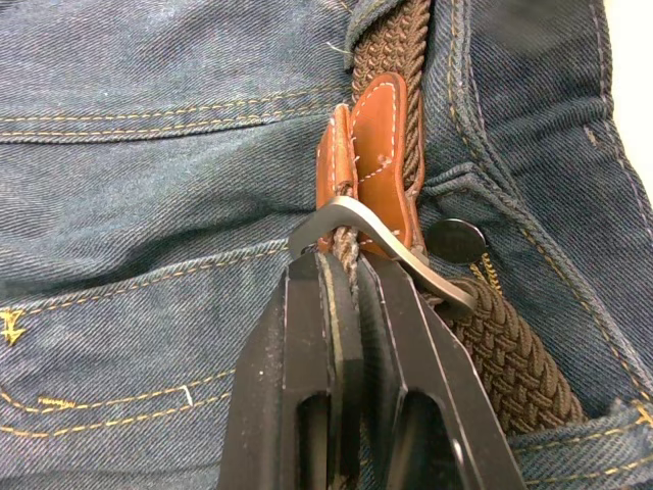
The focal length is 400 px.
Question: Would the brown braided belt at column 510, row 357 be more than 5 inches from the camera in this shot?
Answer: no

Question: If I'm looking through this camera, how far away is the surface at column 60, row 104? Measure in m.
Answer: Roughly 0.134 metres from the viewpoint.

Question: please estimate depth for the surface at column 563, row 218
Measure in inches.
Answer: About 3.8 inches from the camera.

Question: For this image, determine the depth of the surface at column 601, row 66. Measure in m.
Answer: 0.097 metres.

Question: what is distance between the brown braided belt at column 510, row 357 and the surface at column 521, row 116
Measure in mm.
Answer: That's roughly 60 millimetres.

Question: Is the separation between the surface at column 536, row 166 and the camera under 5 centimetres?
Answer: no

